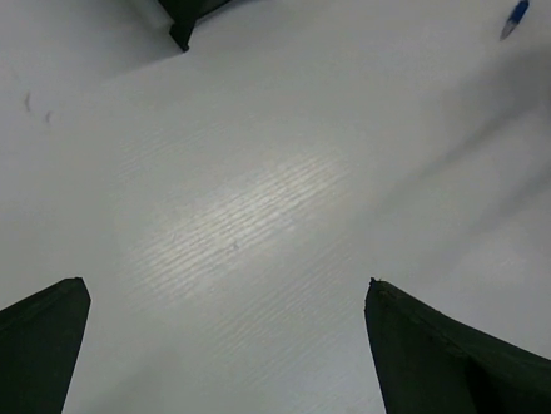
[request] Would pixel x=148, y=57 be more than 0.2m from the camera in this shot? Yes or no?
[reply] Yes
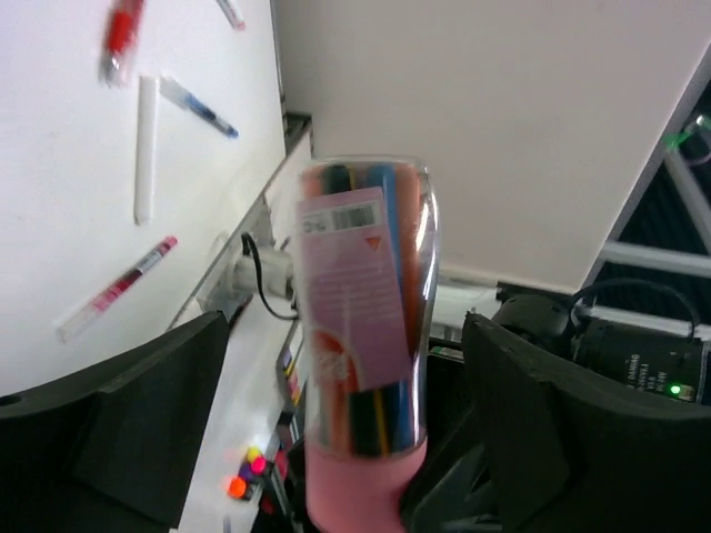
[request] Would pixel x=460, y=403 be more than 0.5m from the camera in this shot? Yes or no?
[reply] No
